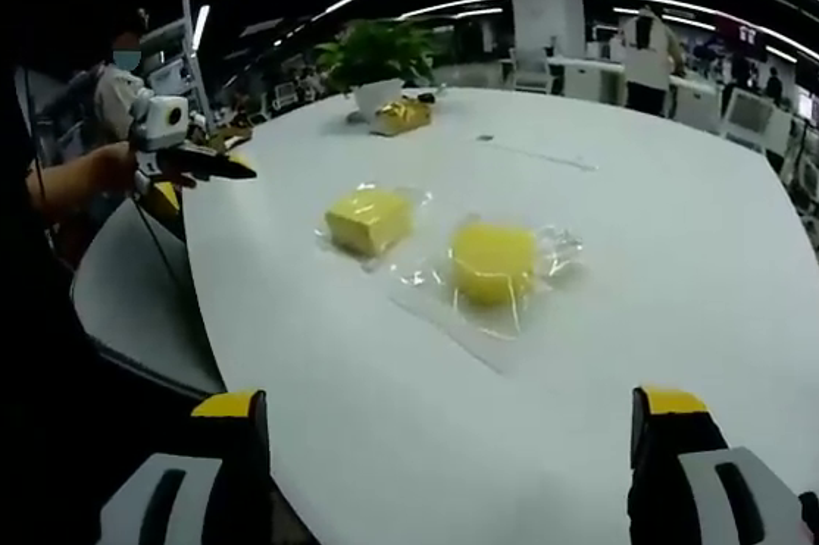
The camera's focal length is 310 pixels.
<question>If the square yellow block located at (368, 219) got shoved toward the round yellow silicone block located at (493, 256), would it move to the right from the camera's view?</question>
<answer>yes</answer>
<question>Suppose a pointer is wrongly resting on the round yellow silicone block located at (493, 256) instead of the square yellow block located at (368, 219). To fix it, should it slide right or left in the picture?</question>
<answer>left</answer>
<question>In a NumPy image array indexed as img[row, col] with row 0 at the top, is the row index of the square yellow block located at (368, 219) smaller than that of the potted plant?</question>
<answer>no</answer>
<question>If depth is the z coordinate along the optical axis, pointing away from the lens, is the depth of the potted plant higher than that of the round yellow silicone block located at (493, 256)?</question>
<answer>yes</answer>
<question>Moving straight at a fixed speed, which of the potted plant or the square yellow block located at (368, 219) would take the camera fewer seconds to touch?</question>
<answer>the square yellow block</answer>
